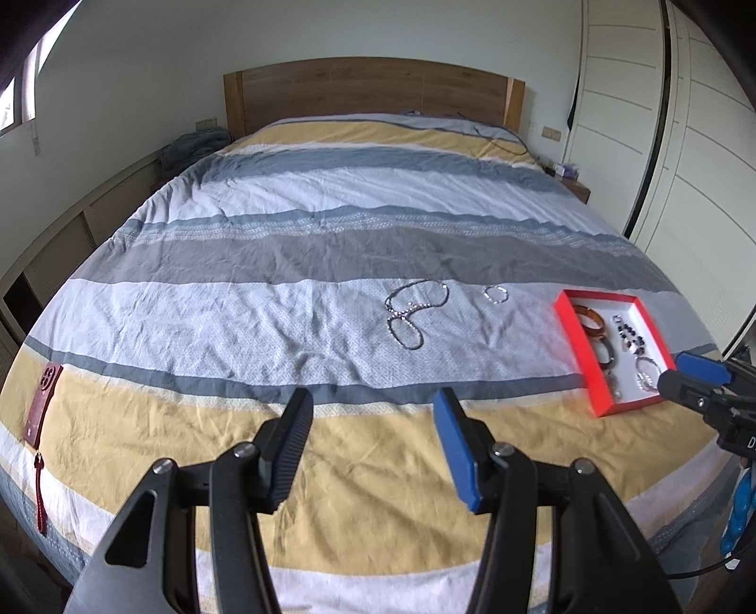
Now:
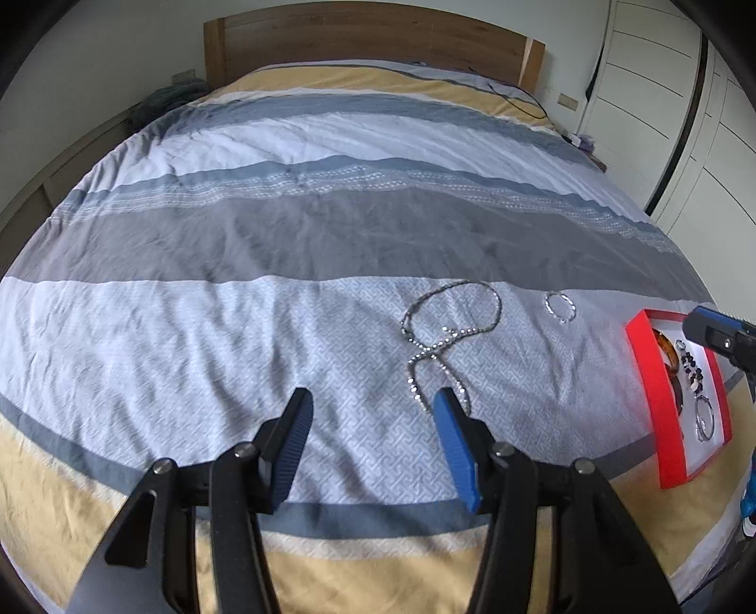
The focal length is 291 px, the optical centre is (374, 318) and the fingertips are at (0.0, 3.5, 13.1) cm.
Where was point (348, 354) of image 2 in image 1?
[354, 315]
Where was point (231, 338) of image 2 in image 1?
[287, 310]
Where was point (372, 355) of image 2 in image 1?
[367, 315]
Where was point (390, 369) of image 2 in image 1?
[377, 322]
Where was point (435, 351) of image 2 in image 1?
[404, 315]
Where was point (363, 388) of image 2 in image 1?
[362, 329]
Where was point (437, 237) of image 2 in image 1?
[410, 256]
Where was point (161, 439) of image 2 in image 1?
[241, 361]
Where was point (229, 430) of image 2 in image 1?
[286, 351]
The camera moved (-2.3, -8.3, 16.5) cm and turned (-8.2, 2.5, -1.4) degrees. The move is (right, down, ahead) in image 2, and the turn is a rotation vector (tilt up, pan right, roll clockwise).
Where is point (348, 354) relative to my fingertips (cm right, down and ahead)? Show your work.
Same point in image 1: (354, 315)
Lens distortion: small
Without the rotation = (354, 315) rotated by (8.2, -2.5, 1.4) degrees = (341, 272)
Disparity in y = 272 − 354 = -82 px
Pixels from centre = 272 − 318 = -46 px
Depth = (focal length × move down − pixels from centre × move ahead) ÷ disparity = (291 × (-8.3) − (-46) × 16.5) ÷ (-82) = (-2415.3 − (-759)) ÷ (-82) = -1656.3 ÷ (-82) = 20.2 cm
Right of the camera = (x − centre x) × depth ÷ focal length = (348 − 374) × 20.2 ÷ 291 = -1.8 cm
Down from the camera = (y − centre y) × depth ÷ focal length = (354 − 318) × 20.2 ÷ 291 = 2.5 cm
From the fingertips = (right, down, depth) − fingertips = (-1.8, 2.5, 20.2) − (0.0, 3.5, 13.1) = (-1.8, -1.0, 7.1) cm
Would closing now pinch that exact spot? no
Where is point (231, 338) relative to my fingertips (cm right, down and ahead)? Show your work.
Same point in image 1: (287, 310)
Lens distortion: small
Without the rotation = (287, 310) rotated by (8.2, -2.5, 1.4) degrees = (272, 265)
Disparity in y = 265 − 338 = -73 px
Pixels from centre = 265 − 318 = -53 px
Depth = (focal length × move down − pixels from centre × move ahead) ÷ disparity = (291 × (-8.3) − (-53) × 16.5) ÷ (-73) = (-2415.3 − (-874.5)) ÷ (-73) = -1540.8 ÷ (-73) = 21.1 cm
Right of the camera ≈ -11.3 cm
Down from the camera ≈ 1.7 cm
From the fingertips = (right, down, depth) − fingertips = (-11.3, 1.7, 21.1) − (0.0, 3.5, 13.1) = (-11.3, -1.8, 8.0) cm
Would closing now pinch that exact spot? no
